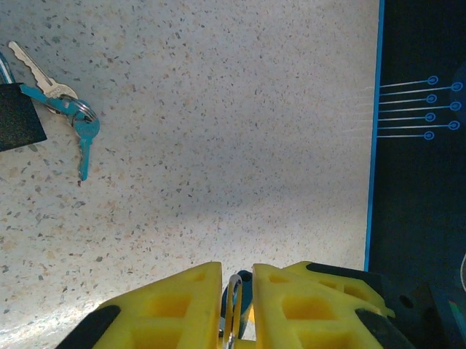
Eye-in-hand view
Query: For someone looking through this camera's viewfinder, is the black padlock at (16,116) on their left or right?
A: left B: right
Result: A: left
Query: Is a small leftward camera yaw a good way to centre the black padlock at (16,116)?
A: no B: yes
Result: B: yes
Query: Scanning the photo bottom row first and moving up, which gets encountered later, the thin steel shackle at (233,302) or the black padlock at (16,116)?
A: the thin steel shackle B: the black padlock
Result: B: the black padlock
